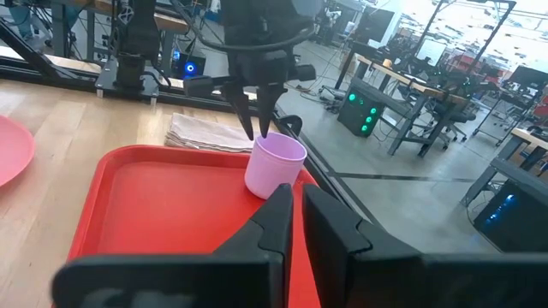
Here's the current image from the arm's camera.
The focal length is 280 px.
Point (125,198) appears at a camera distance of 36.6 cm.
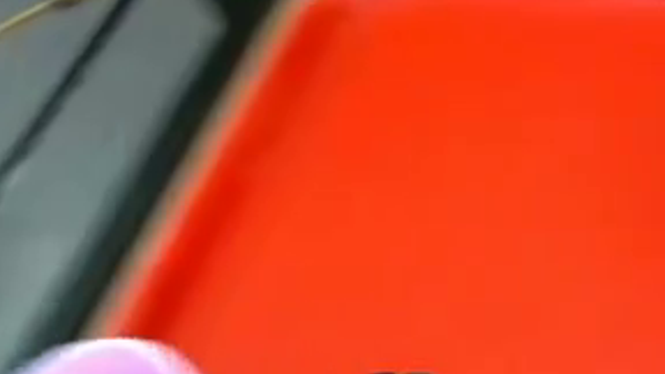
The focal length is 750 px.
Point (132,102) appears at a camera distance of 203.7 cm.
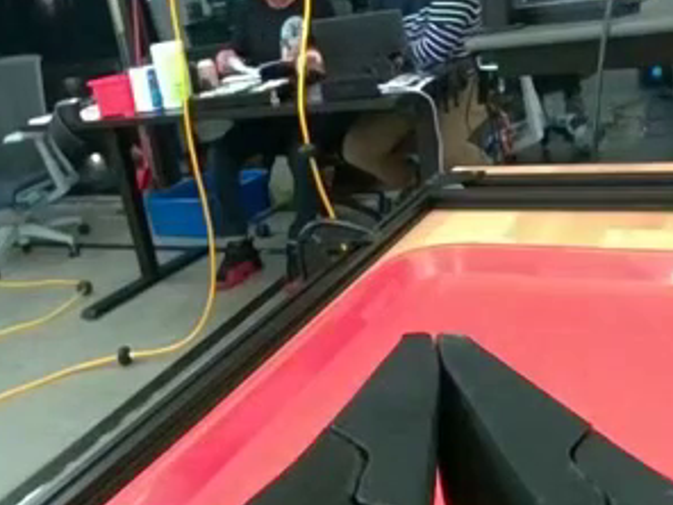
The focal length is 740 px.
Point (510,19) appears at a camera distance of 118.2 cm.
